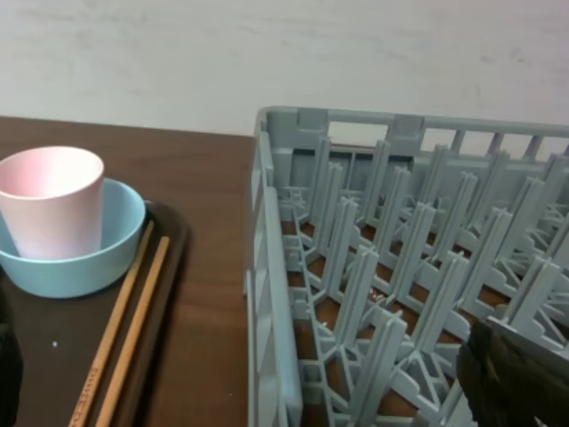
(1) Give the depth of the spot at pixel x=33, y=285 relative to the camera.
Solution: 30.0 centimetres
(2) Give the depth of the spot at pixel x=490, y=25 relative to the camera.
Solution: 55.2 centimetres
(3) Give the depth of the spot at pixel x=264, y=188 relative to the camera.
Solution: 29.3 centimetres
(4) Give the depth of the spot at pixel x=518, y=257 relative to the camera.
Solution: 41.7 centimetres
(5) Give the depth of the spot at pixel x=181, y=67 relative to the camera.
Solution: 55.8 centimetres
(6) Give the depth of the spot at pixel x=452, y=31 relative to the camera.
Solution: 55.3 centimetres
